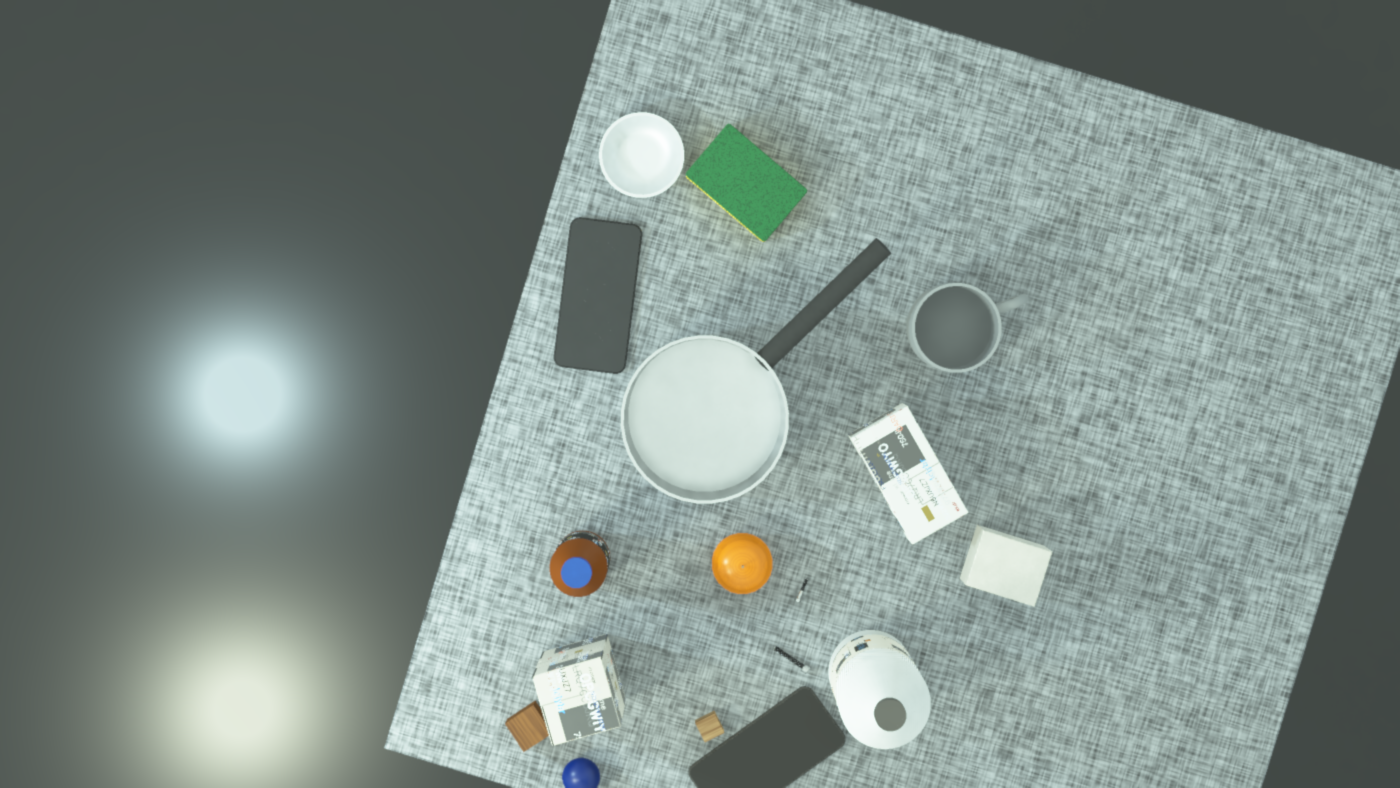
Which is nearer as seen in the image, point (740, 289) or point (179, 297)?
point (740, 289)

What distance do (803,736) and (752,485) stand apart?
28.7cm

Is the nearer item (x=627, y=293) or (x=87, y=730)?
(x=627, y=293)

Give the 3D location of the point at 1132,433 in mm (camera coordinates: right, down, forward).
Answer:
(451, 41, 2998)

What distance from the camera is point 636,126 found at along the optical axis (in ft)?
9.77

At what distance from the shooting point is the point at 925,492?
9.591 feet

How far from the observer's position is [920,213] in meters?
2.99

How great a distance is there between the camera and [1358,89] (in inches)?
143.20

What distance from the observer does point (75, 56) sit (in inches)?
143.07

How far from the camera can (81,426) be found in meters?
3.65

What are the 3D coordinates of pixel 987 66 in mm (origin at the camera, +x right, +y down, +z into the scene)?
(298, -340, 2984)

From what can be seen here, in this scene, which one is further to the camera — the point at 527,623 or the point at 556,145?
the point at 556,145

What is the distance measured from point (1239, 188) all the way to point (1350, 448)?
29.5 centimetres

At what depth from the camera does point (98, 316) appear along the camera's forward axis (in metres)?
3.65

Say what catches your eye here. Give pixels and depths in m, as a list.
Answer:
- bowl (641,155): 2.983 m
- bottle (580,563): 2.842 m

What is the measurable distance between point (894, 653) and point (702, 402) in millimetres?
352

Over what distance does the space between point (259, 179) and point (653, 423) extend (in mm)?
877

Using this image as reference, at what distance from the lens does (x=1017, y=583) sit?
293.3 cm
